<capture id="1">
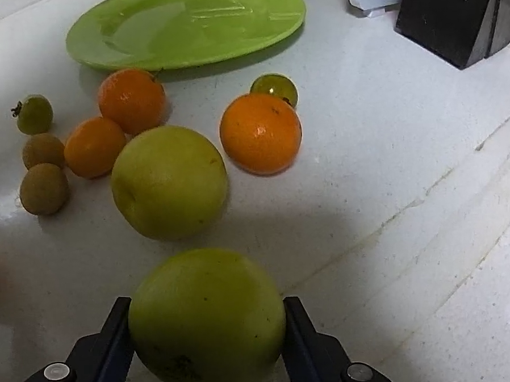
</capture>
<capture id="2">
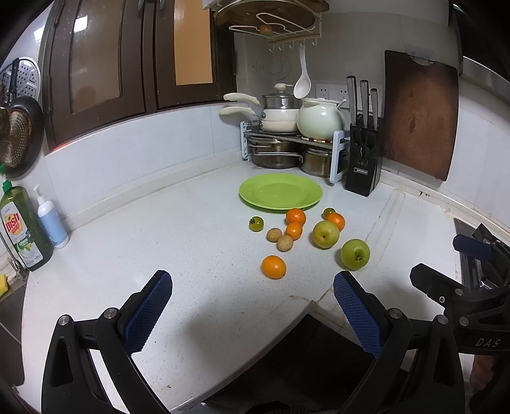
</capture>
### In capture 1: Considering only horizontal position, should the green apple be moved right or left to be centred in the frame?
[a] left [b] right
[b]

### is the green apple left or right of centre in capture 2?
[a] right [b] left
[a]

